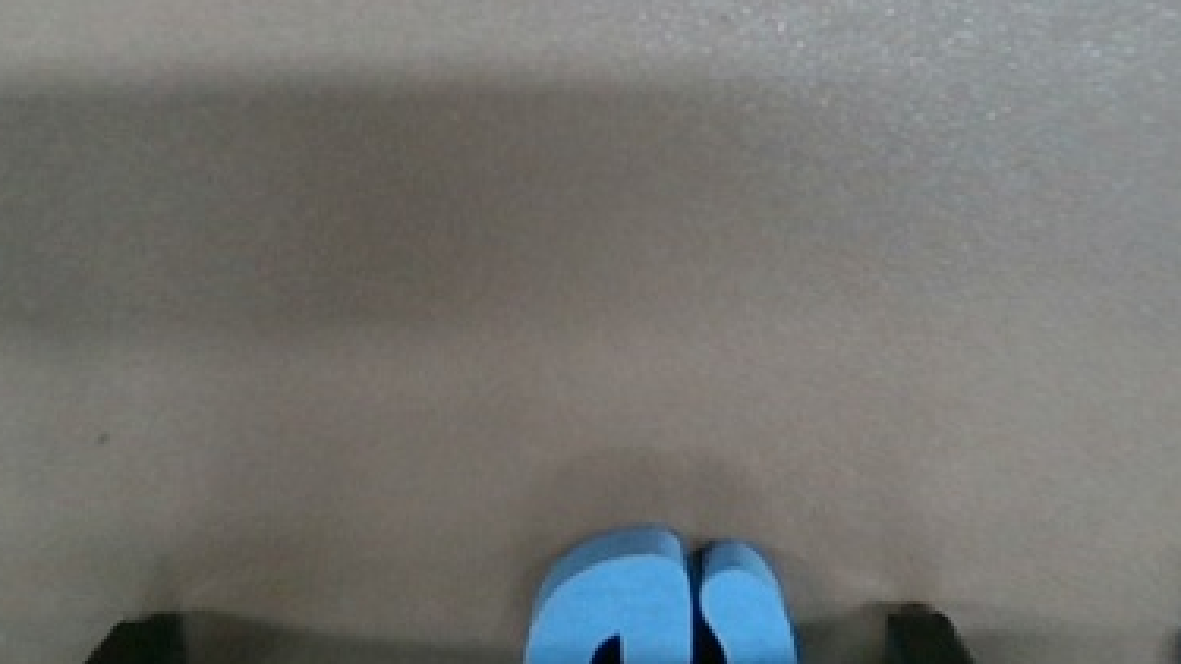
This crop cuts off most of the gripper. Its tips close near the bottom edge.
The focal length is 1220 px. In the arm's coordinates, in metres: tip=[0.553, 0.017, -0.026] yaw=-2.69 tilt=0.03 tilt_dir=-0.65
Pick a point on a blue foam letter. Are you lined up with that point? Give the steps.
Blue foam letter: at (659, 652)
Going straight down, the gripper lands at: (534, 643)
Gap right in the image ≈ 0.016 m
Gap up in the image ≈ 0.011 m
Image right, in the arm's axes = (cos(yaw), sin(yaw)) = (cos(-2.69), sin(-2.69)) = (-0.900, -0.436)
Image up, in the arm's axes = (-sin(yaw), cos(yaw)) = (0.436, -0.900)
Move = gap right × image right + gap up × image up = 0.016 × (-0.900, -0.436) + 0.011 × (0.436, -0.900) = (-0.010, -0.017) m
Goal = tip + move = (0.553, 0.017) + (-0.010, -0.017) = (0.543, 0.000) m
Distance to move = √((-0.010)² + (-0.017)²) = 0.01972 m
Lined up (within 0.02 m)? 0.01972 < 0.02, so yes
